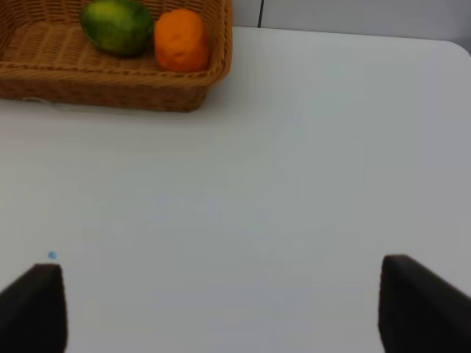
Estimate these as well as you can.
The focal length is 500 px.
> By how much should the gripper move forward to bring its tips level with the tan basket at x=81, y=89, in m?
0.409 metres
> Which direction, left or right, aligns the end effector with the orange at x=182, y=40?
Left
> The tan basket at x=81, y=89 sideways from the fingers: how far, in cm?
Left by 13.1 centimetres
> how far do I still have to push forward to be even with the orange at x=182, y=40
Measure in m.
0.430 metres
